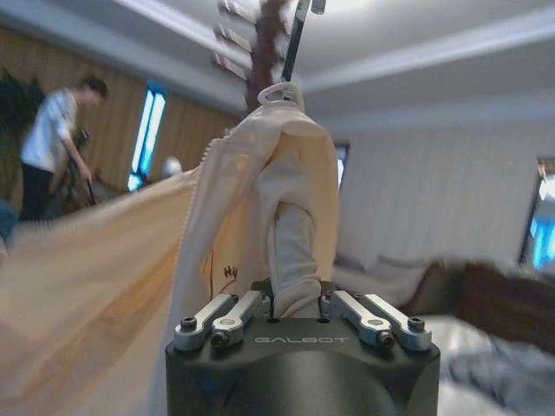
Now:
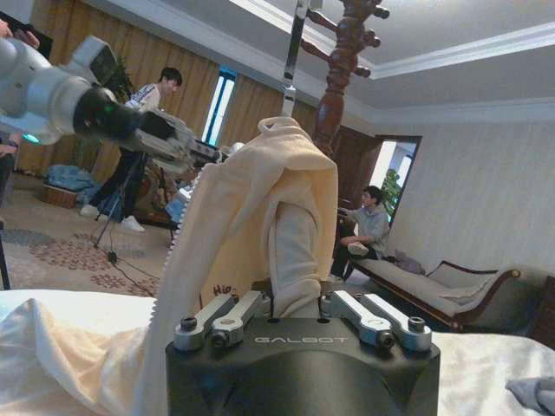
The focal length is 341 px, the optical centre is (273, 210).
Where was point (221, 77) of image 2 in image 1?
[150, 93]
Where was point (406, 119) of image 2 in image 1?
[335, 127]
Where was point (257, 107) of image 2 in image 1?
[190, 122]
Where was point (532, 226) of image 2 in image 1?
[450, 219]
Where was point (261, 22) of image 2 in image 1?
[186, 38]
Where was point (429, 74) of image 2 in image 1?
[351, 86]
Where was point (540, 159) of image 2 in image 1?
[451, 158]
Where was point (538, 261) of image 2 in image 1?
[457, 249]
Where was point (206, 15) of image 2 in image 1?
[129, 31]
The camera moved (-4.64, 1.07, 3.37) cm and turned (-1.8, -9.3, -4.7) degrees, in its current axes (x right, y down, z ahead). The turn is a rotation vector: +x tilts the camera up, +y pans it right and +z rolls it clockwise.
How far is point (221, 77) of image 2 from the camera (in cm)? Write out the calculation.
Same point in image 1: (150, 93)
Lens distortion: small
Corrected for the turn = (150, 93) rotated by (1.8, 9.3, 4.7) degrees = (218, 79)
Disparity in x = 218 − 221 = -3 px, too small to triangulate
Depth ≈ 500.0 cm
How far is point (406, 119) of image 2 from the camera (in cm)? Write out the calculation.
Same point in image 1: (335, 127)
Lens distortion: small
Corrected for the turn = (335, 127) rotated by (1.8, 9.3, 4.7) degrees = (403, 119)
Disparity in x = 403 − 406 = -3 px, too small to triangulate
Depth ≈ 493.3 cm
